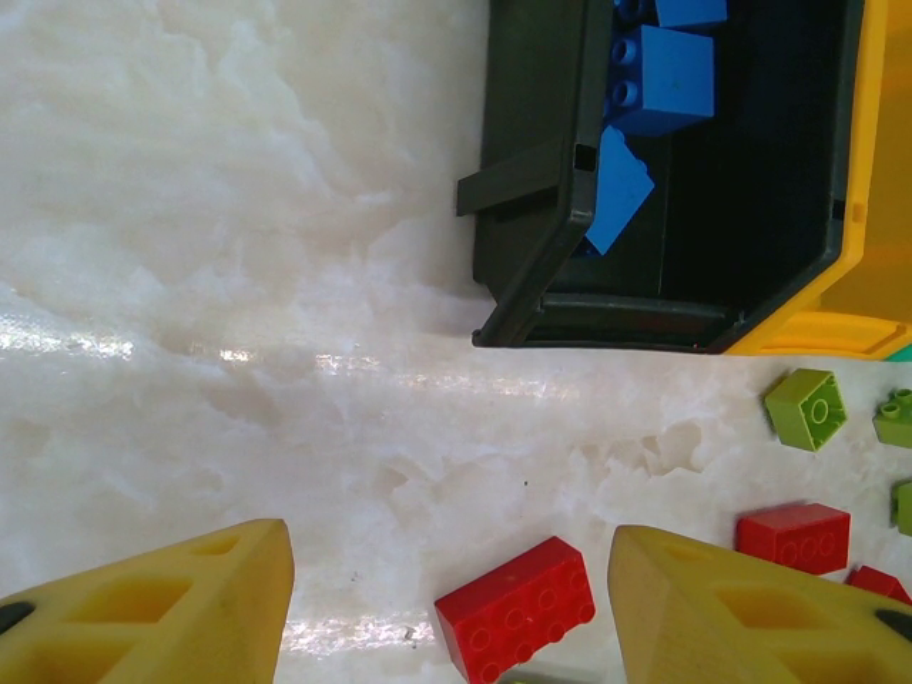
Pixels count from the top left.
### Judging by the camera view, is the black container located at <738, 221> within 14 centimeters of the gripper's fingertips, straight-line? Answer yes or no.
no

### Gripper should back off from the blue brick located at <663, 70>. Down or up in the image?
down

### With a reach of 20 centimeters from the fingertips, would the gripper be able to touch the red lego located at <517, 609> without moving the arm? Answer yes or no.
yes

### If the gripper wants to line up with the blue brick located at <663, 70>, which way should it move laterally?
right

